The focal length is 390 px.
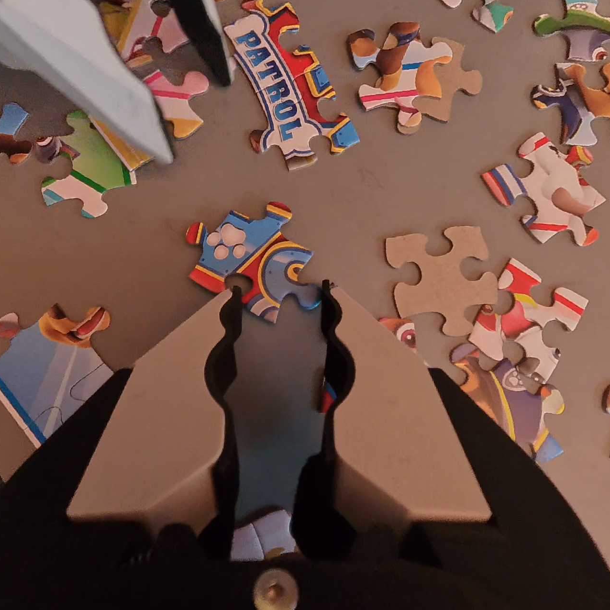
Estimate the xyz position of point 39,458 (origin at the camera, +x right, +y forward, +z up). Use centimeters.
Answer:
(-4.9, 6.6, -2.8)

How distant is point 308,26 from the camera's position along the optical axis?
0.604 ft

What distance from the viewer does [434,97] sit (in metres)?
0.18

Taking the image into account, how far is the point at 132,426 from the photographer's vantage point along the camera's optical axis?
7.4cm

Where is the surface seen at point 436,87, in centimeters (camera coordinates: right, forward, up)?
(5.6, 17.7, 9.3)

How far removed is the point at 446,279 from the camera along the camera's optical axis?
0.523 ft

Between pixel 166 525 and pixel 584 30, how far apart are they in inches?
9.78

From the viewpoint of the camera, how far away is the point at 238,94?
0.576 ft

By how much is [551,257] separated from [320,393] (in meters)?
0.11

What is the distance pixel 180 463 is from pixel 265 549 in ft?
0.30

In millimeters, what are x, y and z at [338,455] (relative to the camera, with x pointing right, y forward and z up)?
(6, 71, -28)

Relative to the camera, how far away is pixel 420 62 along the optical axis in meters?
0.18

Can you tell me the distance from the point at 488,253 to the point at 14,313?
0.19 m

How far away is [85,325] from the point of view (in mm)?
149

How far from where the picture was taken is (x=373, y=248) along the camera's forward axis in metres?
0.16

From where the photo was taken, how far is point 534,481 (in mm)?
69

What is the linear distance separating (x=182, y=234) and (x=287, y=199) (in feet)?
0.15
